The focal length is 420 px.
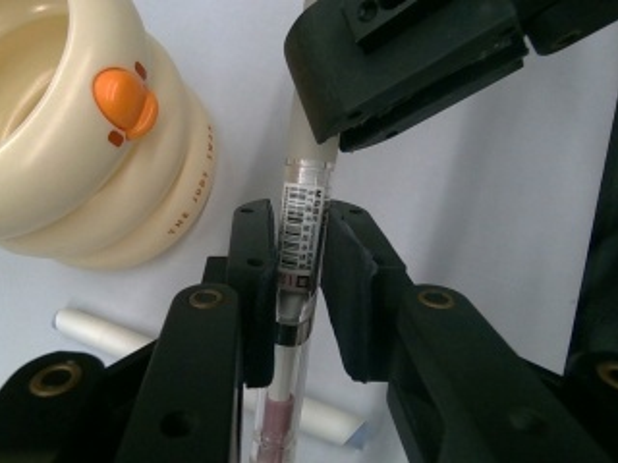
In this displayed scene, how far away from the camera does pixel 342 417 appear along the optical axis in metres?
0.16

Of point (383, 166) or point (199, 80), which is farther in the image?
point (199, 80)

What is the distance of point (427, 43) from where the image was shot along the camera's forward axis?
0.235 ft

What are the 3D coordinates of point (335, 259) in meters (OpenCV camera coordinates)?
(0.006, 0.006, 0.093)

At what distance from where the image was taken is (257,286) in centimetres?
7.7

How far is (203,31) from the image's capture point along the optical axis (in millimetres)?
222

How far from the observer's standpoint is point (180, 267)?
7.50 inches

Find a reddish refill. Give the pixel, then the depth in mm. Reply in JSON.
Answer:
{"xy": [298, 251], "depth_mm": 90}

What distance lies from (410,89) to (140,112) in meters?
0.08

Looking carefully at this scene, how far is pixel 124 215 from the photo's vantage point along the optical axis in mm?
142

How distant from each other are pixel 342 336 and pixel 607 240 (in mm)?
173

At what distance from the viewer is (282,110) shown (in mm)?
204

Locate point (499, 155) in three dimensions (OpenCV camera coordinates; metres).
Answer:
(0.081, -0.033, 0.188)

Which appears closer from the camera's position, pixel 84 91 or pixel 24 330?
pixel 84 91

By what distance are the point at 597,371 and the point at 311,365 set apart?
123mm

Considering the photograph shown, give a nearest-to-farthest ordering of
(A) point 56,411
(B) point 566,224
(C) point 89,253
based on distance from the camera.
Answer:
(A) point 56,411
(C) point 89,253
(B) point 566,224

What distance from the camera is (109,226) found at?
142 mm

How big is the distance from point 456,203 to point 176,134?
0.12 metres
